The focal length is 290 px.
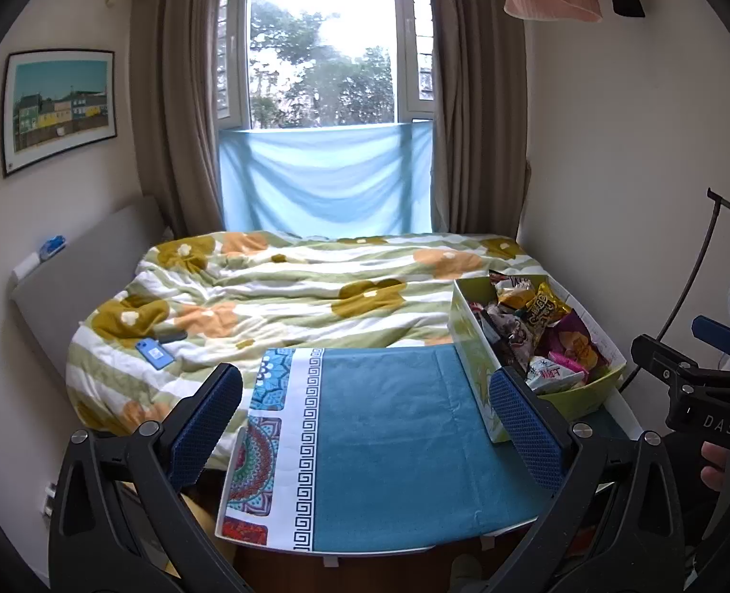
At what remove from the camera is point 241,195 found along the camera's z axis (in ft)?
4.850

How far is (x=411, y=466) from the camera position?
363 mm

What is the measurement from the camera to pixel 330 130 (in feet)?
4.453

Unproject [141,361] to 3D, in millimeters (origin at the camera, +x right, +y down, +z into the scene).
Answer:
(-673, 206, 683)

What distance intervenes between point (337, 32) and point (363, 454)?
1733 millimetres

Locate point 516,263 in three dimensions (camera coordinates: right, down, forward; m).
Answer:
(0.653, -0.138, 1.140)

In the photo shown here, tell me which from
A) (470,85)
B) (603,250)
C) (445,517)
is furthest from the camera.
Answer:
(470,85)

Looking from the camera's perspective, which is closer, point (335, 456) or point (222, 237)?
point (335, 456)

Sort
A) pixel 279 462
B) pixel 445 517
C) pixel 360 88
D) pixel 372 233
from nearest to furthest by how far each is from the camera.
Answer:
1. pixel 445 517
2. pixel 279 462
3. pixel 360 88
4. pixel 372 233

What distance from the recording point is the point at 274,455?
38.0cm

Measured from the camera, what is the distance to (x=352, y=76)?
1.213 meters

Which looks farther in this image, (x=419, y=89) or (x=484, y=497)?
(x=419, y=89)

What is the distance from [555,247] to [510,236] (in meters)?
0.372

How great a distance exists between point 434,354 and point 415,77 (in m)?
1.437

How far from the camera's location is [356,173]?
1.482 metres

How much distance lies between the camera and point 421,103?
130.3 cm

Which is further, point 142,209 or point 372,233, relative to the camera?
point 372,233

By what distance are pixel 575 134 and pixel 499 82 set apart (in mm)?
503

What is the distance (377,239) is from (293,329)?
2.325 ft

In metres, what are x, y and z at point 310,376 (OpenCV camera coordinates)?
(-0.099, 0.147, 0.515)

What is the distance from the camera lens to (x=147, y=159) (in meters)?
1.099

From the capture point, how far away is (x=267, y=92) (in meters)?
1.206

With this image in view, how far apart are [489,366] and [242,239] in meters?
1.226
